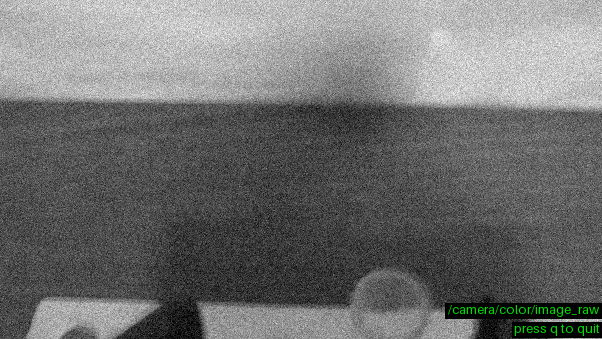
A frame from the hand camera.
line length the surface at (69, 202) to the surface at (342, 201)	15.7 cm
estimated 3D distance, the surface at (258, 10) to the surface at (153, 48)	7.0 cm
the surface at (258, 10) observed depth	22.5 cm
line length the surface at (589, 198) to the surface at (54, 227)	29.8 cm
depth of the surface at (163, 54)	26.2 cm
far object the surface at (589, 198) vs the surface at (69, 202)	The surface at (69, 202)
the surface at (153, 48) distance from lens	25.7 cm
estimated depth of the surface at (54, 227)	25.7 cm
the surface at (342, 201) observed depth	24.5 cm
